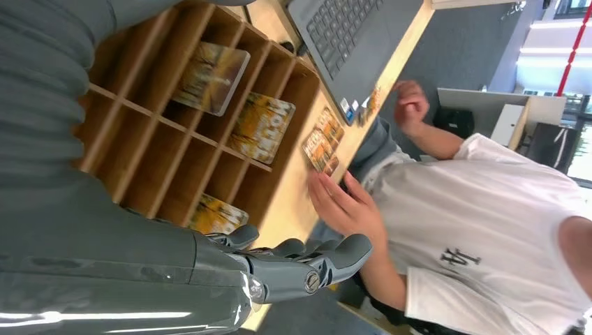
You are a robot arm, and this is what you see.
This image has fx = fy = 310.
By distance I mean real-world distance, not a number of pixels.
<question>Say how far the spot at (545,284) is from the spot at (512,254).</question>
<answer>6.5cm.</answer>
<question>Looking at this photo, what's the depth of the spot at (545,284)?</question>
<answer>53.9cm.</answer>
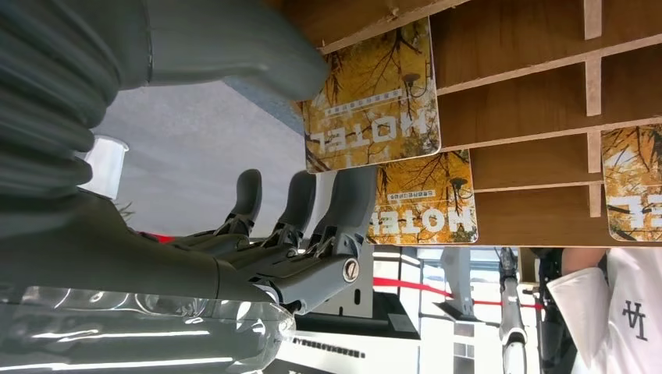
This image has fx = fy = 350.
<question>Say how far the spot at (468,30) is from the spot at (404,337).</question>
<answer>109.2cm.</answer>
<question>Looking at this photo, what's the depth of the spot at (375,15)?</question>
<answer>10.0cm.</answer>
